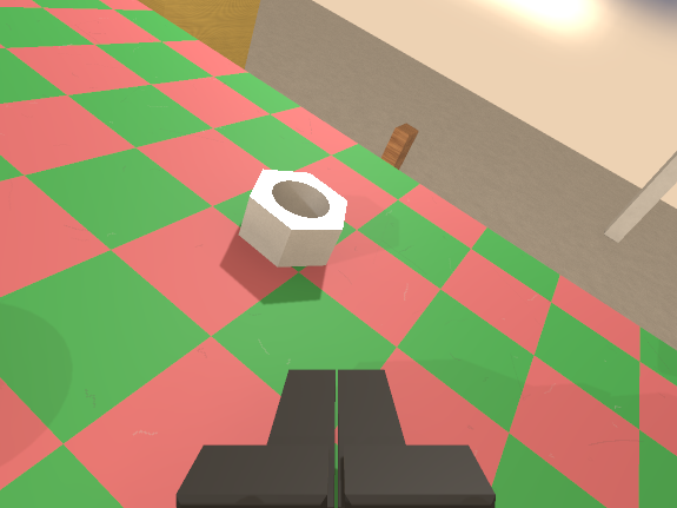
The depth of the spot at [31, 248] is 14.8 cm.
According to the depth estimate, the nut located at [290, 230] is 17.0 cm from the camera.
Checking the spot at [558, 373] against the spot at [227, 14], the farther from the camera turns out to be the spot at [227, 14].
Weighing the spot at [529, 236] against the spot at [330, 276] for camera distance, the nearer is the spot at [330, 276].
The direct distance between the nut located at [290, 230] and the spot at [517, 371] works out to 10.9 cm.
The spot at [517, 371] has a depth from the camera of 18.7 cm.
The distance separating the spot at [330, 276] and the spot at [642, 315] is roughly 250.5 cm.
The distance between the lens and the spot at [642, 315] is 219.6 cm.
